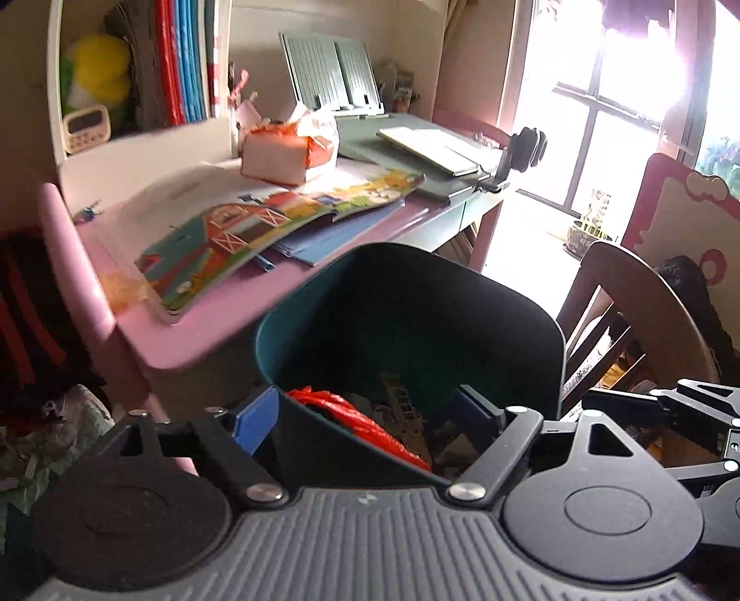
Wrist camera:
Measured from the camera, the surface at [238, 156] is 54 centimetres away.
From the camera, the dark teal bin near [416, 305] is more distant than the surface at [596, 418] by 29 centimetres.
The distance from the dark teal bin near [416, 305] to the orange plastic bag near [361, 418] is 19 centimetres.
